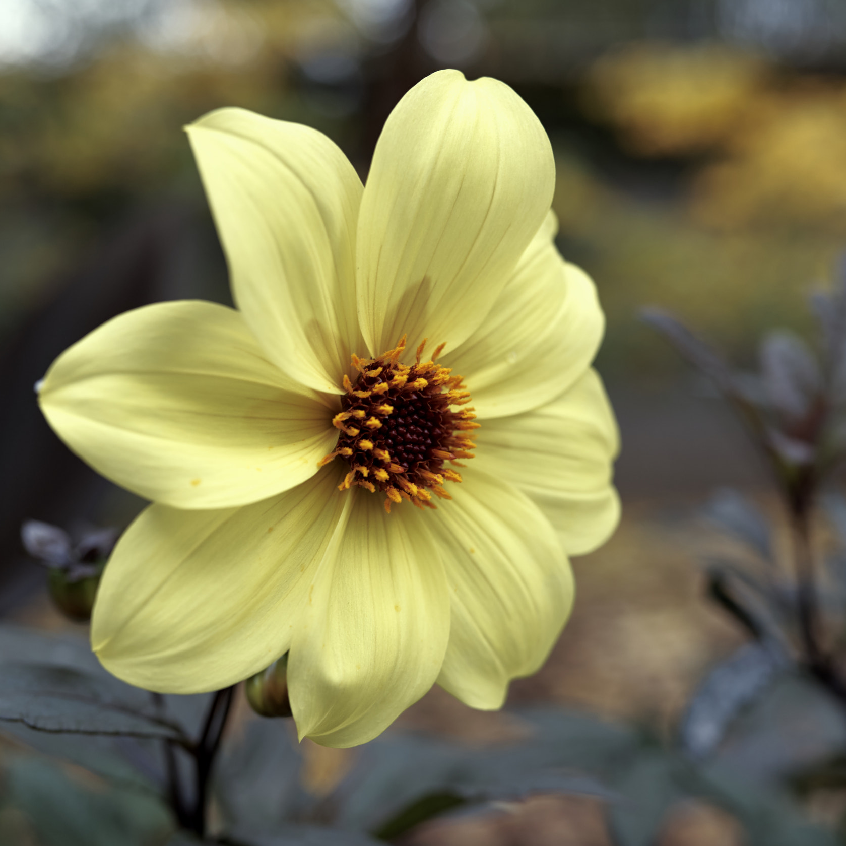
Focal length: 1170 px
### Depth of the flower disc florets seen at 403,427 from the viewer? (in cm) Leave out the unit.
17.4

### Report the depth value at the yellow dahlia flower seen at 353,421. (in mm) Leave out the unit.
173

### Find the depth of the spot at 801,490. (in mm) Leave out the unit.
238

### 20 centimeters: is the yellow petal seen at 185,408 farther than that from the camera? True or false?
False

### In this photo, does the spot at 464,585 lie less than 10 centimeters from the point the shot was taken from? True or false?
False

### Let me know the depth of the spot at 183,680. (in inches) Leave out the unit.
6.0

